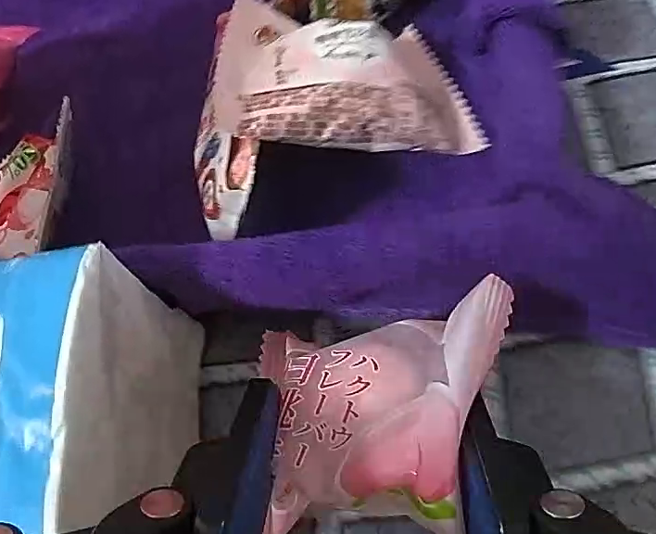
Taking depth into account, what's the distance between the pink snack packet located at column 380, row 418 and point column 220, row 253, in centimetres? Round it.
approx. 6 centimeters
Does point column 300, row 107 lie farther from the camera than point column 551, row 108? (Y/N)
Y
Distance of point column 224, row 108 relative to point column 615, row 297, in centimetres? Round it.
approx. 11 centimeters
